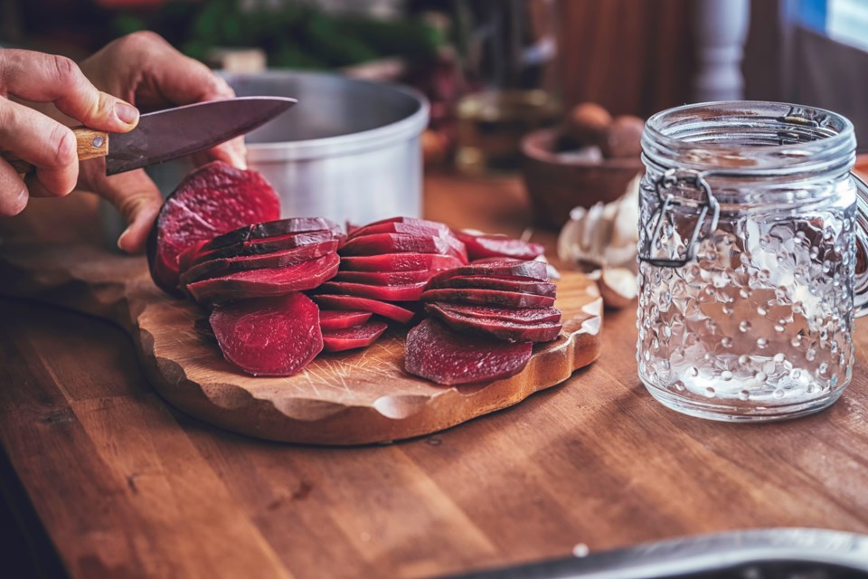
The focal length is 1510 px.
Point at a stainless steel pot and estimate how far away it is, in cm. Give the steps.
Pixel: (328, 149)
Edge pixels: (106, 206), (418, 138)
Span in the image = sqrt((418 - 106)**2 + (206 - 138)**2) = 319 px
Real span ~ 23.2 cm
Distance = focal length * real span / span in the image = 1510 * 23.2 / 319 = 109.8 cm
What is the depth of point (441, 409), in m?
0.872
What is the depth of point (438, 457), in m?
0.860
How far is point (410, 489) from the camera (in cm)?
83.2
